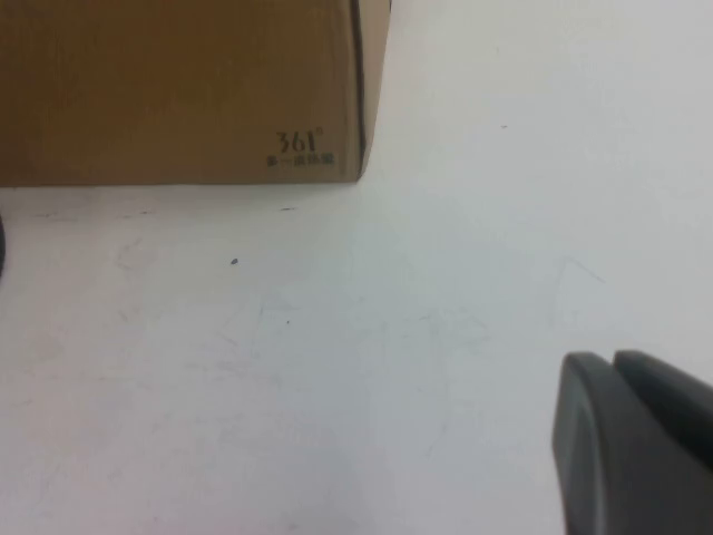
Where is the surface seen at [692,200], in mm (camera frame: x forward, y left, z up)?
(349, -178, 39)

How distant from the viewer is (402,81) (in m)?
0.47

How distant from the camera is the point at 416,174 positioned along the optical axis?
0.38m

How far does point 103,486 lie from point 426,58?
36.6 cm

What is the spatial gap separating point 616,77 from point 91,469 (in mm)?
394

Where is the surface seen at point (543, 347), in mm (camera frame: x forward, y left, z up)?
(284, -83, -30)

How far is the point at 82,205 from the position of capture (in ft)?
1.25

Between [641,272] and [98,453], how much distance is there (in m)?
0.25

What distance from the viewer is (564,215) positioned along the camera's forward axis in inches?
13.64

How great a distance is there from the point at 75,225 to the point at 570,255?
0.851 feet

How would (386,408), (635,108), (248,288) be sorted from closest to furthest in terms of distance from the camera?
(386,408) → (248,288) → (635,108)

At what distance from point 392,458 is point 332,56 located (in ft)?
0.62

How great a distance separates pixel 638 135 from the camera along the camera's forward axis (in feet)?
1.30

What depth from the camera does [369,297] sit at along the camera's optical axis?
31.2 centimetres

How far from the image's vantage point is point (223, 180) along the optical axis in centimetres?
38.3

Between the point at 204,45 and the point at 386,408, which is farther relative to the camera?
the point at 204,45

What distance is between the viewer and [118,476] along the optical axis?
252mm

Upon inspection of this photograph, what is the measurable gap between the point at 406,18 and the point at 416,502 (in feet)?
1.38

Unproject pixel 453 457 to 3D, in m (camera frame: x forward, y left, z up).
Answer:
(0.248, -0.039, -0.067)

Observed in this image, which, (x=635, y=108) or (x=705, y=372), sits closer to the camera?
(x=705, y=372)

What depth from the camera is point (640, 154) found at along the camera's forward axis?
0.38m

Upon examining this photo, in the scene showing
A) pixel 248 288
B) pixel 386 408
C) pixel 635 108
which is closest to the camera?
pixel 386 408

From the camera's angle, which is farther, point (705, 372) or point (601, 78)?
point (601, 78)
